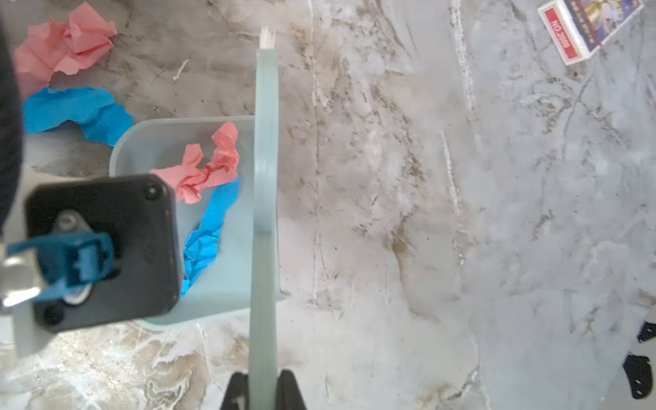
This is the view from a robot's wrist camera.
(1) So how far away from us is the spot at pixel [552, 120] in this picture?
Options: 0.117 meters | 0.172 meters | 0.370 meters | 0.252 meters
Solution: 0.370 meters
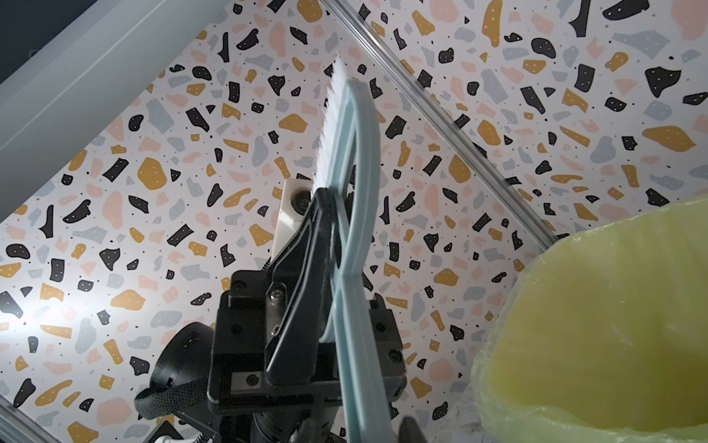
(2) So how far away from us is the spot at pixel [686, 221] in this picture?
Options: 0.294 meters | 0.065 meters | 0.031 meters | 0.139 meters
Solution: 0.294 meters
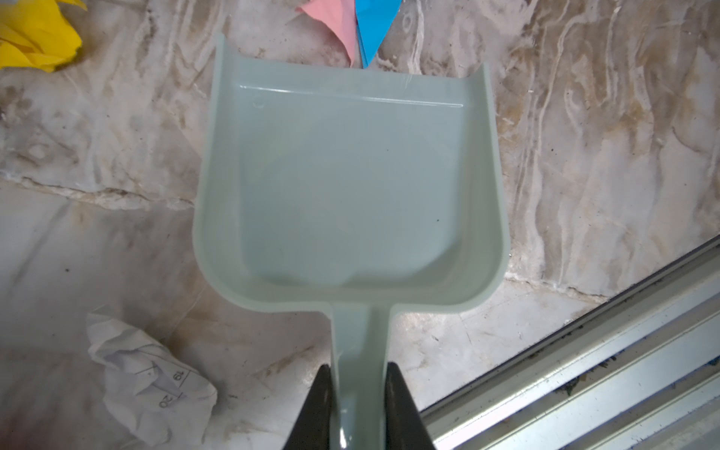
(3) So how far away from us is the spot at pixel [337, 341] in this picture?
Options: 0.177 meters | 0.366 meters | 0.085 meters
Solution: 0.085 meters
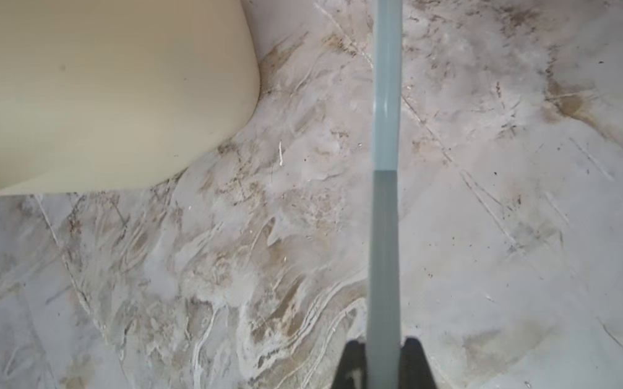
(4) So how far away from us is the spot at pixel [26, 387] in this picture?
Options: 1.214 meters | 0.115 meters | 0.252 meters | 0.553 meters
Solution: 0.553 meters
